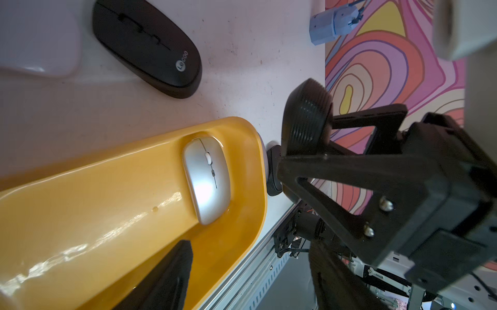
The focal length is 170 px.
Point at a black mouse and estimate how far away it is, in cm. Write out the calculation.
Pixel: (140, 36)
Endpoints: (128, 67), (168, 18)
Size in the image = √((168 - 128)² + (67 - 18)²) = 63 px
True size ≈ 5.7 cm
Distance = focal length × true size / size in the image = 170 × 5.7 / 63 = 15.4 cm
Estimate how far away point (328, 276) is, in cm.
7.5
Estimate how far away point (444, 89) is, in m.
0.420
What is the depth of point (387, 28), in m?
0.454
